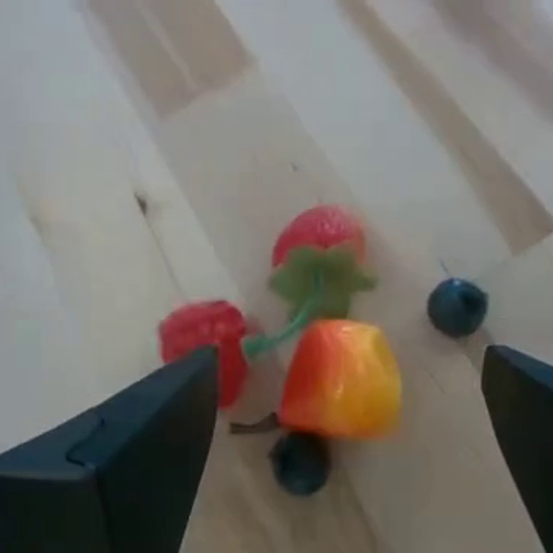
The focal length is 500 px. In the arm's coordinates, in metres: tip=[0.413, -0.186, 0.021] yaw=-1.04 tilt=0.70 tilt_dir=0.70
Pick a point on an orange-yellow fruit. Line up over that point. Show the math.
Orange-yellow fruit: at (343, 377)
Where the gripper would land: (361, 367)
Error right in the picture ≈ -0.003 m
Error up in the picture ≈ -0.002 m
Picture right, in the arm's axes = (cos(yaw), sin(yaw)) = (cos(-1.04), sin(-1.04)) = (0.506, -0.862)
Picture up, in the arm's axes = (-sin(yaw), cos(yaw)) = (0.862, 0.506)
Move = error right · picture right + error up · picture up = -0.003 · (0.506, -0.862) + (-0.002) · (0.862, 0.506) = (-0.003, 0.002) m
Goal = tip + move = (0.413, -0.186) + (-0.003, 0.002) = (0.410, -0.184) m
Distance to move = √((-0.003)² + 0.002²) = 0.004 m
Lined up before moving (within 0.02 m)? 0.004 < 0.02, so yes
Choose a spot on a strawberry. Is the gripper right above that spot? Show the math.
Strawberry: at (320, 238)
Where the gripper would land: (361, 367)
Error right in the picture ≈ -0.009 m
Error up in the picture ≈ 0.034 m
Picture right, in the arm's axes = (cos(yaw), sin(yaw)) = (cos(-1.04), sin(-1.04)) = (0.506, -0.862)
Picture up, in the arm's axes = (-sin(yaw), cos(yaw)) = (0.862, 0.506)
Move = error right · picture right + error up · picture up = -0.009 · (0.506, -0.862) + 0.034 · (0.862, 0.506) = (0.025, 0.025) m
Goal = tip + move = (0.413, -0.186) + (0.025, 0.025) = (0.438, -0.161) m
Distance to move = √(0.025² + 0.025²) = 0.035 m
Lined up (within 0.02 m)? 0.035 ≥ 0.02, so no
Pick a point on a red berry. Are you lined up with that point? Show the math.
Red berry: at (205, 332)
Where the gripper would land: (361, 367)
Error right in the picture ≈ -0.038 m
Error up in the picture ≈ 0.011 m
Picture right, in the arm's axes = (cos(yaw), sin(yaw)) = (cos(-1.04), sin(-1.04)) = (0.506, -0.862)
Picture up, in the arm's axes = (-sin(yaw), cos(yaw)) = (0.862, 0.506)
Move = error right · picture right + error up · picture up = -0.038 · (0.506, -0.862) + 0.011 · (0.862, 0.506) = (-0.010, 0.038) m
Goal = tip + move = (0.413, -0.186) + (-0.010, 0.038) = (0.403, -0.148) m
Distance to move = √((-0.010)² + 0.038²) = 0.039 m
Lined up (within 0.02 m)? 0.039 ≥ 0.02, so no
